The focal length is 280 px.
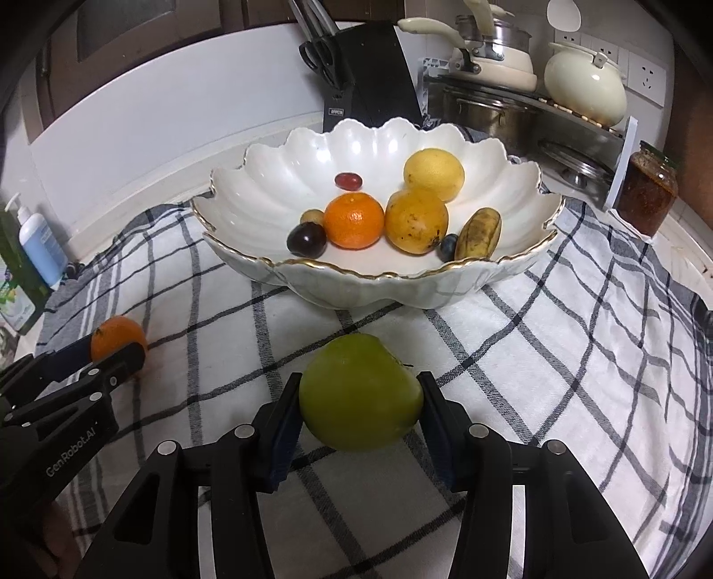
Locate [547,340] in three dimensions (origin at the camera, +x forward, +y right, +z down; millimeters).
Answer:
(155, 126, 23)

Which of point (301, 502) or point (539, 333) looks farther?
point (539, 333)

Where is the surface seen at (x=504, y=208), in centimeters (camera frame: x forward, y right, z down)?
(21.3, 13.0, -8.9)

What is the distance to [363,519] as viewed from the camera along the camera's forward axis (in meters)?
0.100

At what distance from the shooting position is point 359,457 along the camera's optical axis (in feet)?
0.395

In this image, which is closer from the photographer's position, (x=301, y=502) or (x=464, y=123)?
(x=301, y=502)

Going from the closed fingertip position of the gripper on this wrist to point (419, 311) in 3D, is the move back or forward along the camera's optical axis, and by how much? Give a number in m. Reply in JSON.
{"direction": "forward", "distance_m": 0.048}

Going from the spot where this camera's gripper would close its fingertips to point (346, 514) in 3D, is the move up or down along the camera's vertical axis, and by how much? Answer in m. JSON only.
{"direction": "down", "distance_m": 0.061}

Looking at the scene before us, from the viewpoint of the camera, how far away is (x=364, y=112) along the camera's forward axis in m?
0.335

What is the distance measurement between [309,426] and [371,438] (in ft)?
0.078

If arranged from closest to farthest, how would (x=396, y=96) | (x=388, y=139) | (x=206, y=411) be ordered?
(x=206, y=411)
(x=388, y=139)
(x=396, y=96)

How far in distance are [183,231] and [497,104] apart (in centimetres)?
50.9

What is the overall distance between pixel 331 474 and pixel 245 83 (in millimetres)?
507

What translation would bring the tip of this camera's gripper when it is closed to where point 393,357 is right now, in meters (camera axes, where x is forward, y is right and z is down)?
(-0.030, 0.011, -0.018)

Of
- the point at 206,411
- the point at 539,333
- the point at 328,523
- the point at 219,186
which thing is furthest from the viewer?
the point at 219,186

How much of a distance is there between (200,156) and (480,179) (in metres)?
0.409

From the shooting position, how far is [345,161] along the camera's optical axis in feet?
0.949

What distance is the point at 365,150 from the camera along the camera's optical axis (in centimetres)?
29.0

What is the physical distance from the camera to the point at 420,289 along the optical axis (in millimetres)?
118

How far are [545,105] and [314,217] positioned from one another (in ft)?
1.315

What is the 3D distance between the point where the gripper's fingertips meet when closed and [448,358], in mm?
57

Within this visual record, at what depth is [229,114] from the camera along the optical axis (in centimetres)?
32.9

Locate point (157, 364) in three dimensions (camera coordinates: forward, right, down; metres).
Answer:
(0.156, -0.148, 0.043)

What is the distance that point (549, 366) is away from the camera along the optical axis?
0.143 metres

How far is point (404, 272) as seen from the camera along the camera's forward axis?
19.1 centimetres

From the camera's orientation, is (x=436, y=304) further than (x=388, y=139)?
No

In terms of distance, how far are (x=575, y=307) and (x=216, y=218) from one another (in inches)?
11.02
